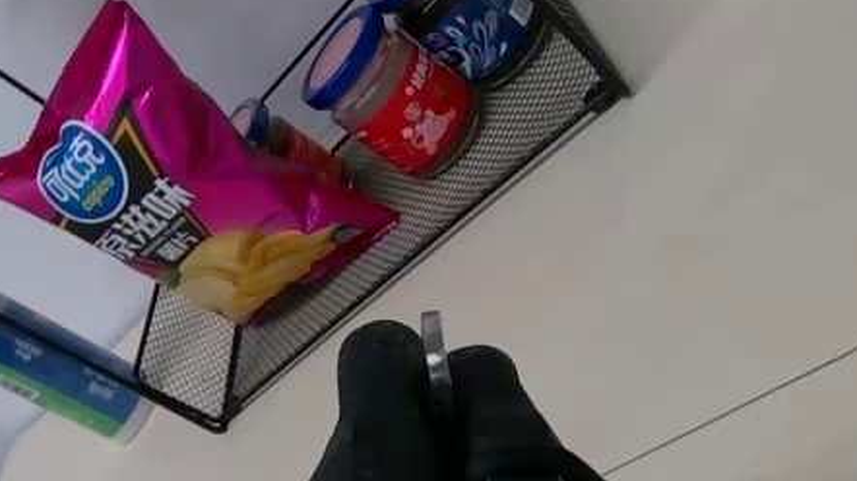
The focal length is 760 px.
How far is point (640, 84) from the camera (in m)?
0.318
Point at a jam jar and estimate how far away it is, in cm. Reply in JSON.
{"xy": [384, 90], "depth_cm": 37.7}
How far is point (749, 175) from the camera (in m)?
0.249
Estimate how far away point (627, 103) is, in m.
0.318
